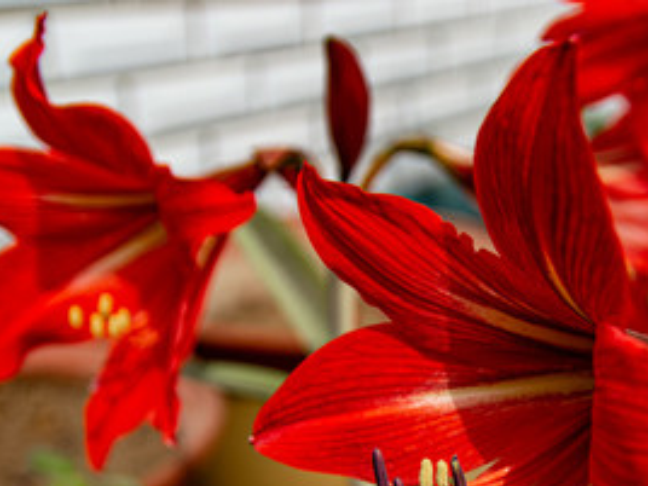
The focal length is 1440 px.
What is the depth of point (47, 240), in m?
0.388
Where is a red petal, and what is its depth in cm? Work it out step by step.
Pixel: (417, 409)
Opposite edges: (262, 409), (588, 407)
Apparent size = √((588 − 262)² + (409 − 407)²) = 326 px
Actual size ≈ 7.1 cm
Distance from the camera = focal length × actual size / apparent size = 1440 × 7.1 / 326 = 31.4 cm
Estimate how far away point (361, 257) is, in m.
0.297
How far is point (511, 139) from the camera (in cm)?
28.0
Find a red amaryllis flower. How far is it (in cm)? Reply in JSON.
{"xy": [501, 390], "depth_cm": 31.9}
